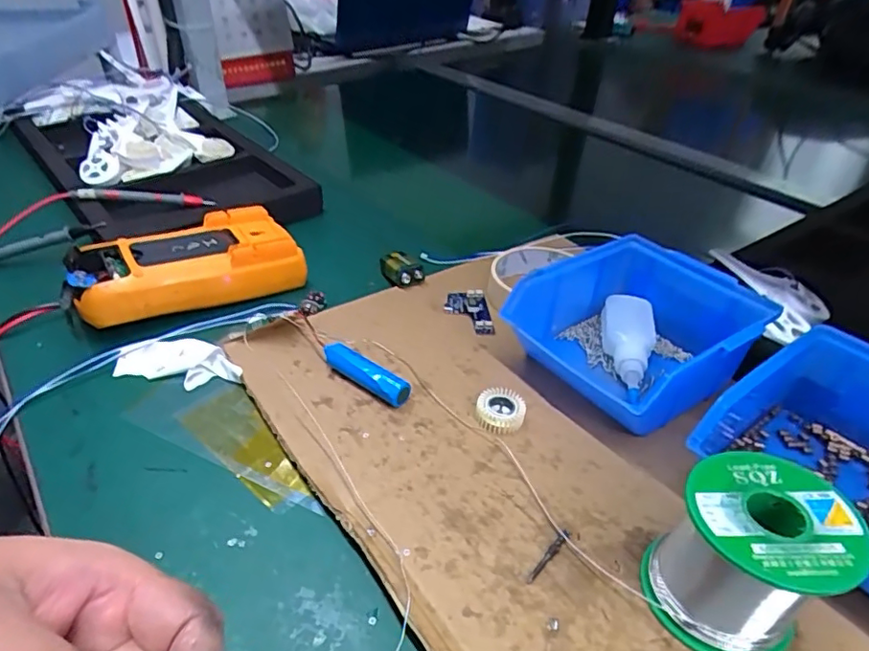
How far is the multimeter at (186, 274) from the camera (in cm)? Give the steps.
Edges: (69, 290), (297, 244)
Physical size ≈ 20.0 cm
Size in the image = √((297 - 69)² + (290 - 244)²) = 233 px
Focal length ≈ 560 px
Distance = focal length · physical size / size in the image = 560 · 20.0 / 233 = 48.1 cm
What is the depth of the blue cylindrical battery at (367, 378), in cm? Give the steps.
Edges: (323, 348), (409, 398)
Physical size ≈ 6.9 cm
Size in the image = √((409 - 323)² + (398 - 348)²) = 99 px
Distance = focal length · physical size / size in the image = 560 · 6.9 / 99 = 39.0 cm
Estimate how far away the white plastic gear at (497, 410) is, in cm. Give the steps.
Edges: (475, 410), (526, 410)
Physical size ≈ 3.4 cm
Size in the image = 526 - 475 = 51 px
Distance = focal length · physical size / size in the image = 560 · 3.4 / 51 = 37.3 cm
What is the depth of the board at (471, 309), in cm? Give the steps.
Edges: (444, 310), (490, 310)
Physical size ≈ 3.8 cm
Size in the image = 490 - 444 = 46 px
Distance = focal length · physical size / size in the image = 560 · 3.8 / 46 = 46.3 cm
